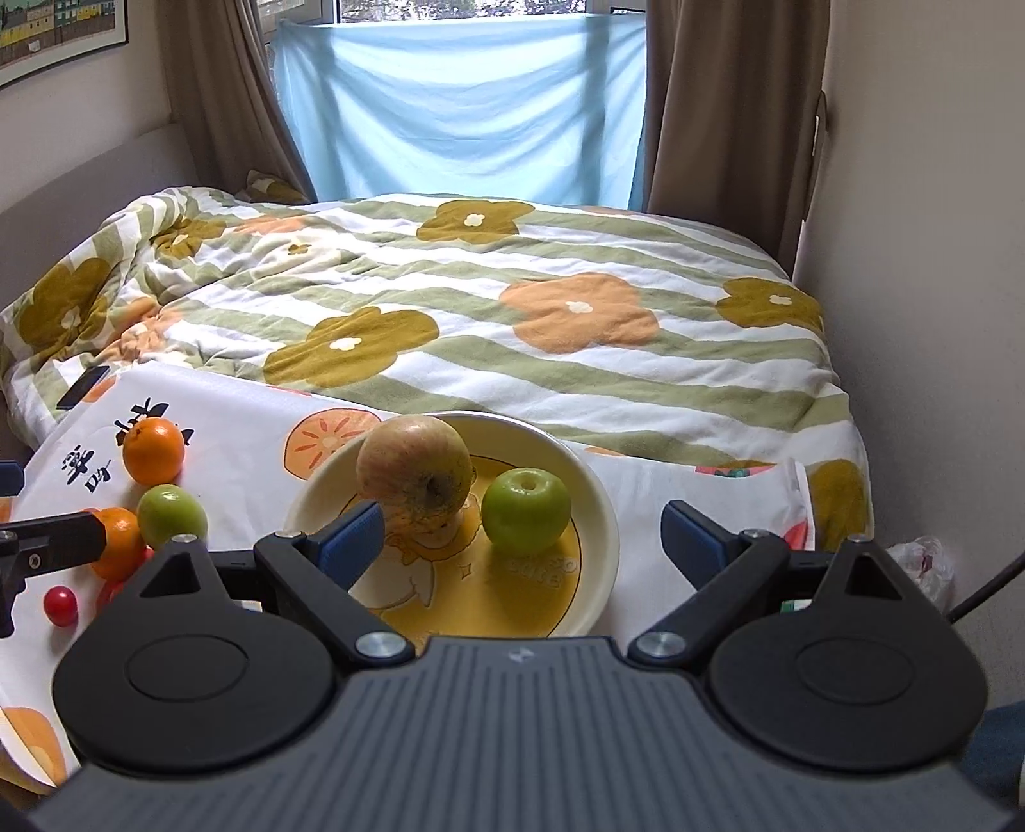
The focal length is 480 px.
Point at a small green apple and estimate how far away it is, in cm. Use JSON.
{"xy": [527, 509], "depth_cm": 26.1}
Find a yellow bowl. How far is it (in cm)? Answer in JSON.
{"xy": [596, 506], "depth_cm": 28.2}
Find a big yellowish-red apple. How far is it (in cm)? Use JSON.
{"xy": [417, 471], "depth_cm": 26.3}
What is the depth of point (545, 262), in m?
0.986
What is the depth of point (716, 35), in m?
0.912
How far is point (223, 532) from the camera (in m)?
0.292
